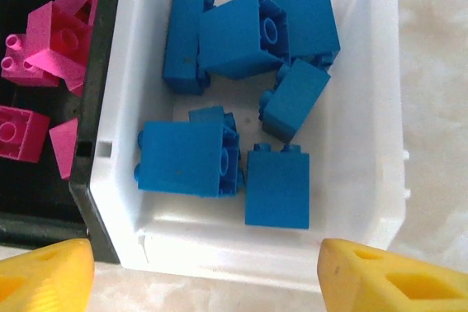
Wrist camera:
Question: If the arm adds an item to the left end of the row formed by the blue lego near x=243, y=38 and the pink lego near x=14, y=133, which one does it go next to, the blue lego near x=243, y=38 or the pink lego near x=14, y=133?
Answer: the pink lego

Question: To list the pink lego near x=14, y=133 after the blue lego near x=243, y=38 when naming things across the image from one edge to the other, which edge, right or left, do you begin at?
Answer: right

